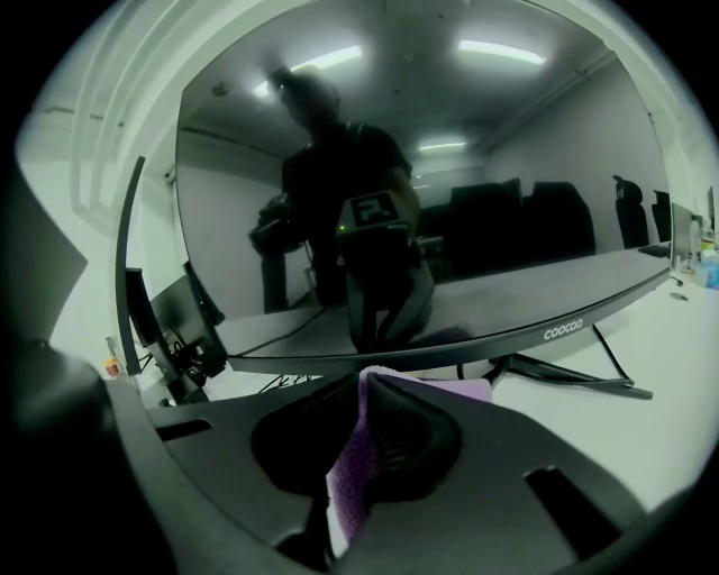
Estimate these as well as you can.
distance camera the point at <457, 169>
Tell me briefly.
It's about 9.8 cm away.
